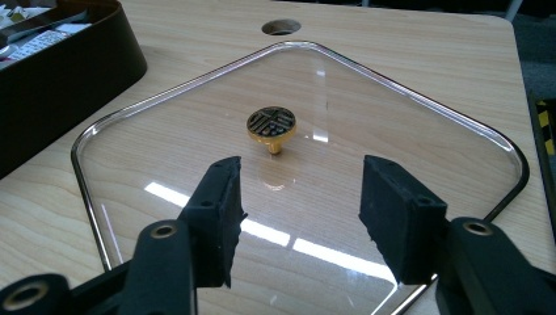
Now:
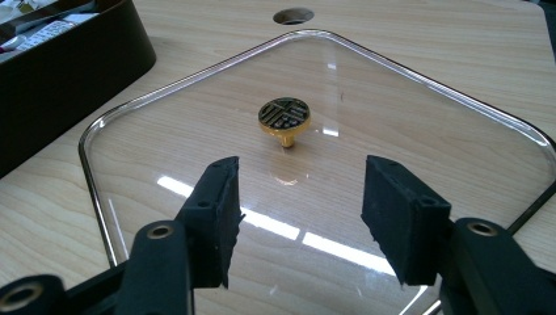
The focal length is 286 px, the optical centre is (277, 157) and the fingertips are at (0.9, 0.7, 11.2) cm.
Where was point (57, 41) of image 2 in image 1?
[50, 51]
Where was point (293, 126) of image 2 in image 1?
[279, 134]
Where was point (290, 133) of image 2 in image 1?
[277, 140]
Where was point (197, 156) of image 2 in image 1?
[188, 163]
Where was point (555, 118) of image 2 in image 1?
[521, 126]
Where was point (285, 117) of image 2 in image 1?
[272, 125]
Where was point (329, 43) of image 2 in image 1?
[316, 54]
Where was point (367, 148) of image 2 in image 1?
[350, 154]
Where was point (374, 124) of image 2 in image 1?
[357, 131]
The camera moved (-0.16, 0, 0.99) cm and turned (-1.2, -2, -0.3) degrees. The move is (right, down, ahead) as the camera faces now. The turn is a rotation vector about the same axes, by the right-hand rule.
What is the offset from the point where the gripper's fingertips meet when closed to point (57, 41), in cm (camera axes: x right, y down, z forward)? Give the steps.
Match in image 1: (50, 51)
Lens distortion: small
Corrected for the turn = (50, 51) rotated by (1.2, 2, 0.3) degrees = (65, 46)
Shift in x = 65 - 57 = 8 px, too small to triangulate
Depth ≈ 21.2 cm
Right of the camera ≈ -16.5 cm
Down from the camera ≈ -8.7 cm
From the fingertips = (right, down, depth) - fingertips = (-16.5, -8.7, 21.2) - (0.9, 0.7, 11.2) = (-17.4, -9.4, 10.0) cm
Between the fingers? no
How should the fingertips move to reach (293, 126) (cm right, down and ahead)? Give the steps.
Match in image 1: (279, 134)
Lens distortion: small
Corrected for the turn = (279, 134) rotated by (1.2, 2, 0.3) degrees = (289, 128)
Shift in x = 289 - 293 = -4 px, too small to triangulate
Depth ≈ 17.0 cm
Right of the camera = (x - centre x) × depth / focal length = (293 - 277) × 17.0 / 286 = 1.0 cm
Down from the camera = (y - centre y) × depth / focal length = (126 - 157) × 17.0 / 286 = -1.8 cm
From the fingertips = (right, down, depth) - fingertips = (1.0, -1.8, 17.0) - (0.9, 0.7, 11.2) = (0.1, -2.5, 5.8) cm
Between the fingers? no
